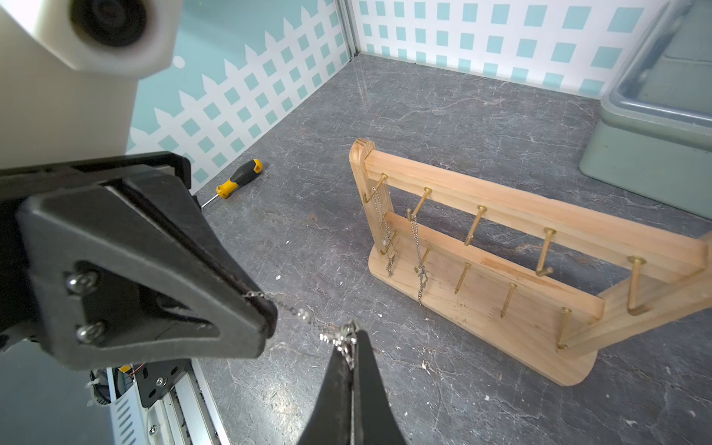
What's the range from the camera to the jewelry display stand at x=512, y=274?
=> 226 mm
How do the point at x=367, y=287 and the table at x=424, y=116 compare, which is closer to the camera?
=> The point at x=367, y=287
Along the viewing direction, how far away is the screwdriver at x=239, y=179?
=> 530 mm
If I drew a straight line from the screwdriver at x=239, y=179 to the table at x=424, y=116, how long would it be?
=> 404 mm
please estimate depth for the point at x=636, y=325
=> 162 mm
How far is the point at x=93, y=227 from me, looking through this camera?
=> 78 mm
